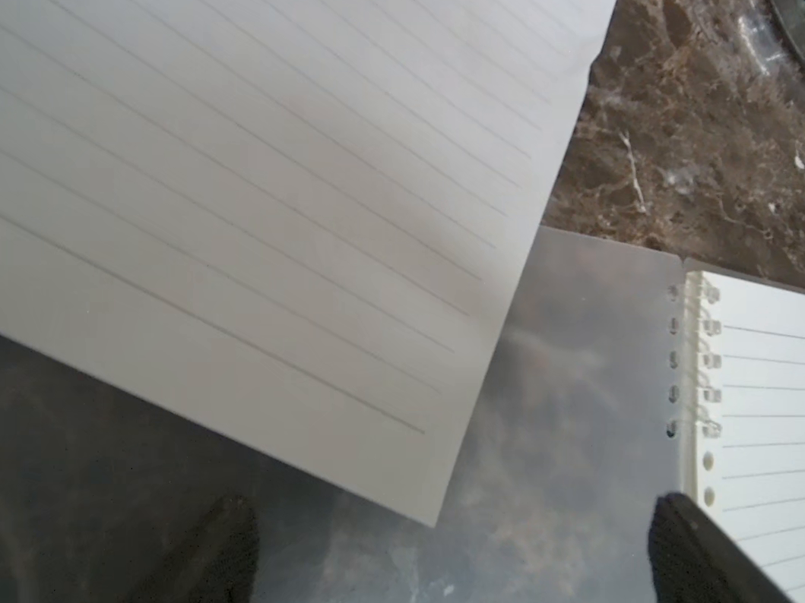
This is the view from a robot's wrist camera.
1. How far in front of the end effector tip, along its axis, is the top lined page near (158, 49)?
4.3 centimetres.
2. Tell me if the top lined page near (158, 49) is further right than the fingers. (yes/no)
no
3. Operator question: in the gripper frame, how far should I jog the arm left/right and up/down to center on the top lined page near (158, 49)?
Left by 5.7 centimetres, then up by 7.3 centimetres.
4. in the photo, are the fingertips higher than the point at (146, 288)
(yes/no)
No.
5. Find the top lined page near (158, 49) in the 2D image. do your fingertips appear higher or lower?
Lower.
